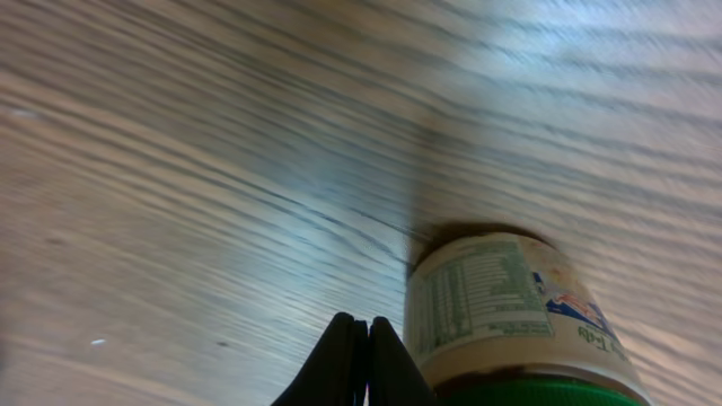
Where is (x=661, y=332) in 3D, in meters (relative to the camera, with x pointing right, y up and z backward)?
(0.123, -0.053, -0.149)

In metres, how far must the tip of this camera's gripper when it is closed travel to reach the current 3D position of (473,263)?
0.047

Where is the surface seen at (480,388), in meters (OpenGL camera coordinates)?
(0.027, -0.042, -0.084)

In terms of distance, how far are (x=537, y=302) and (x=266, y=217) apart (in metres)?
0.101

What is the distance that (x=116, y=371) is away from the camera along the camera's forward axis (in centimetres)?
21.7

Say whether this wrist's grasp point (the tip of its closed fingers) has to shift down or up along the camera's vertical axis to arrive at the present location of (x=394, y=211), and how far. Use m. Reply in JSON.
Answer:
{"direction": "up", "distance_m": 0.031}

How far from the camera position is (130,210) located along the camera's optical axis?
6.07 inches

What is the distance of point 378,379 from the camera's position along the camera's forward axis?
0.207 feet

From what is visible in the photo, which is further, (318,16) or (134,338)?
(134,338)

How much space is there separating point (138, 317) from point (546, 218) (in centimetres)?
20.0

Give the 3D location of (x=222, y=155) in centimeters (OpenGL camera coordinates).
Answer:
(-5.2, 1.8, -13.6)

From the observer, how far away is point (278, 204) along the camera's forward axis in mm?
143

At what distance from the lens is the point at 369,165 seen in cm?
13.1

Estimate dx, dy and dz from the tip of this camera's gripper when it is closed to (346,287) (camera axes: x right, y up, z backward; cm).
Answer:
(-0.6, -0.2, -6.4)

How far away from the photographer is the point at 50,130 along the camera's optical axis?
140mm

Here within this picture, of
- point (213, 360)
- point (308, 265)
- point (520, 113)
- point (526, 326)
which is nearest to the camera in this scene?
point (526, 326)

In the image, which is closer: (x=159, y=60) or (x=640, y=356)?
(x=159, y=60)

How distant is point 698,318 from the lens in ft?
0.472

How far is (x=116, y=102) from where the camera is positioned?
0.131 m

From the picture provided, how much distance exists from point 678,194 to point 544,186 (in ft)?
0.142

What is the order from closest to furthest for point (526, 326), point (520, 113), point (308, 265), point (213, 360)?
point (526, 326), point (520, 113), point (308, 265), point (213, 360)

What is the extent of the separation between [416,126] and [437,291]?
54mm

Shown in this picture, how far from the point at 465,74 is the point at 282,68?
0.058m

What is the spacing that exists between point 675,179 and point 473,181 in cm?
6.5

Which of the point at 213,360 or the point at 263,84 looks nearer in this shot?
the point at 263,84

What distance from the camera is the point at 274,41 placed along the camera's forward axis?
4.50 inches

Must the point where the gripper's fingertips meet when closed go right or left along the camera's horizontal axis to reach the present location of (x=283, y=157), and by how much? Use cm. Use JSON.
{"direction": "left", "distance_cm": 2.8}
